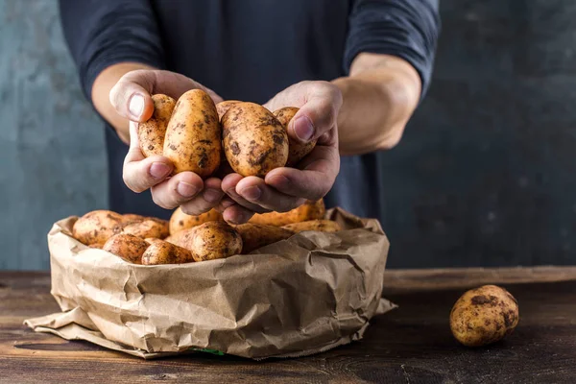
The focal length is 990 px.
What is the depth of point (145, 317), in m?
1.072
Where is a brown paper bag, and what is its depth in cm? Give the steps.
Location: (224, 295)
Opposite edges: (28, 321), (382, 283)
Apparent size = √((382 - 28)² + (321 - 283)²) = 356 px
True size ≈ 39.1 cm
Distance from the camera = focal length · true size / apparent size = 990 · 39.1 / 356 = 108.7 cm
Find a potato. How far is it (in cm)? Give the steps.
Location: (194, 134)
Opposite edges: (194, 89), (194, 172)
Apparent size = 172 - 89 = 83 px
True size ≈ 8.7 cm
Distance from the camera = focal length · true size / apparent size = 990 · 8.7 / 83 = 103.8 cm
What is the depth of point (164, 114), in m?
1.105
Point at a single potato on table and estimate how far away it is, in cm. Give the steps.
Location: (484, 316)
Opposite edges: (452, 330), (516, 301)
Apparent size = √((516 - 452)² + (330 - 301)²) = 70 px
True size ≈ 8.1 cm
Distance from the camera = focal length · true size / apparent size = 990 · 8.1 / 70 = 114.6 cm
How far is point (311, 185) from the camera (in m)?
1.025
